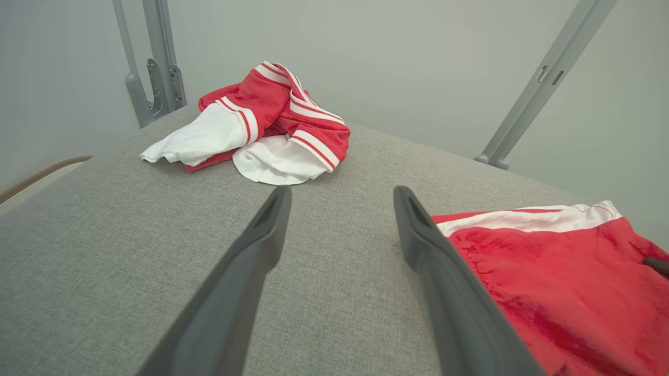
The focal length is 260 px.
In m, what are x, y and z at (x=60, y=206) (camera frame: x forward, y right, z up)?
(0.208, -0.237, -0.023)

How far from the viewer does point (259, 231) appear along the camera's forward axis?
0.08 metres

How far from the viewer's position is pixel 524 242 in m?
0.24

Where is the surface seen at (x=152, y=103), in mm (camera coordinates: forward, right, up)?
(674, -490, 207)

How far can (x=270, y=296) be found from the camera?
185 millimetres

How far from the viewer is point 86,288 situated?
16.6 cm

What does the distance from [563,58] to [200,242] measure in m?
0.75

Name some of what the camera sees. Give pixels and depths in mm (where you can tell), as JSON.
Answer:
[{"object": "crumpled red-and-white garment", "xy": [272, 125], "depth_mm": 315}, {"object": "grey worktop", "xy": [104, 235], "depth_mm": 195}, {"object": "red shorts", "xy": [564, 282]}]

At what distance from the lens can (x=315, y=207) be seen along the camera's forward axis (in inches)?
9.87

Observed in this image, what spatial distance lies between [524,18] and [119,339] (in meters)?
0.76

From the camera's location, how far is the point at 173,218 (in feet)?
0.71

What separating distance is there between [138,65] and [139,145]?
0.50 m

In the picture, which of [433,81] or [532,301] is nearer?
[532,301]

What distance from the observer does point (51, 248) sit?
7.09 inches

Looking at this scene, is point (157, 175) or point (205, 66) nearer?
point (157, 175)

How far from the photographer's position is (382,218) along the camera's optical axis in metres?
0.26

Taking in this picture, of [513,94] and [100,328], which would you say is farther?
[513,94]

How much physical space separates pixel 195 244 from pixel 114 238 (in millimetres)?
63
